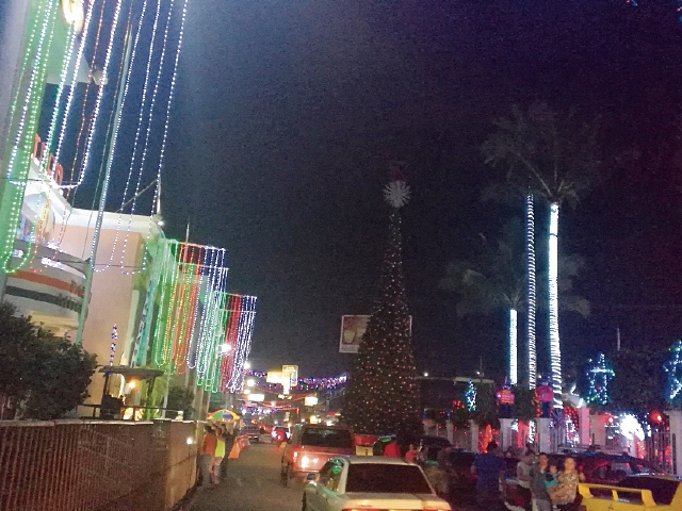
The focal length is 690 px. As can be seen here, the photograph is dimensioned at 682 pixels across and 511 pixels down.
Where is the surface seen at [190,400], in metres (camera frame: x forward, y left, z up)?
(40.53, 8.80, -8.49)

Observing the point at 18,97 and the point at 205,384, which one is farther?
the point at 205,384

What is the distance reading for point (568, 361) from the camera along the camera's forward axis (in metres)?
48.6

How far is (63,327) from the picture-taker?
82.6 feet

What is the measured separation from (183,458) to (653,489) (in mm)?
10957

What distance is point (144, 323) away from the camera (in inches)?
1329

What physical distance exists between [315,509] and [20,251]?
13.2m

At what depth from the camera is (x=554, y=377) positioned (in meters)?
30.8

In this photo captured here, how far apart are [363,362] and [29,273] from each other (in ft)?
72.4

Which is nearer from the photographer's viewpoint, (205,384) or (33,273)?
(33,273)

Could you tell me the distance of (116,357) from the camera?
31.1m

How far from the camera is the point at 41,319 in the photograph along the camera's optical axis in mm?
23438

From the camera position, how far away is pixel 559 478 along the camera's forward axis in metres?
10.8

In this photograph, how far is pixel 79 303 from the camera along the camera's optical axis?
23.8 metres

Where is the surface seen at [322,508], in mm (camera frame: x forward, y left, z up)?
(10133, 272, -3692)

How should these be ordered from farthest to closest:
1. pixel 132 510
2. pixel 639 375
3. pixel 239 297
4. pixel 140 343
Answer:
pixel 239 297 > pixel 140 343 > pixel 639 375 > pixel 132 510

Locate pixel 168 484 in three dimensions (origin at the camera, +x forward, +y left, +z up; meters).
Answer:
(13.84, 3.43, -4.58)

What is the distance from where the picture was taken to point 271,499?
16.7 metres

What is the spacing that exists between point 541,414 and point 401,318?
38.2 ft

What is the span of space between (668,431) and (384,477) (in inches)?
546

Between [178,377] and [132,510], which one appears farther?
[178,377]

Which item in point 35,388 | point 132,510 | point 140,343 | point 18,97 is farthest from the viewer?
point 140,343

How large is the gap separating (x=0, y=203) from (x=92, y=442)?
1086 cm
